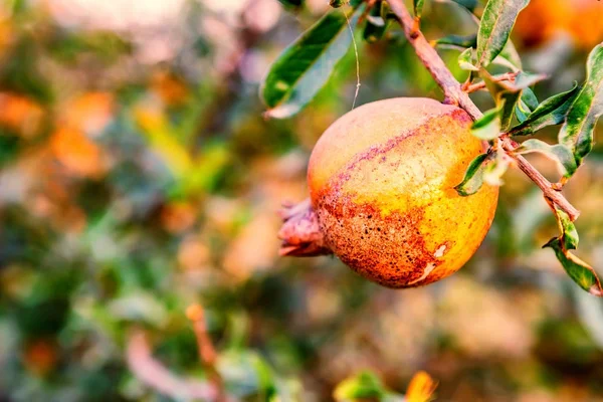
1. Can I get the width of the unripe pomegranate? A rough figure will do. Tell me briefly.
Best guess: 7 cm.
2. What gripper opening do I need for the green leaf seen at (307, 64)? A rough figure will do. Answer in a sentence.
I'd estimate 2 cm.
3. How big is the green leaf seen at (307, 64) along its longest side? A rough figure will do. Tell me briefly.
Estimated 6 cm.
4. The unripe pomegranate or the green leaf seen at (307, 64): which one is farther away from the camera? Answer in a sentence.
The green leaf, it's more distant.
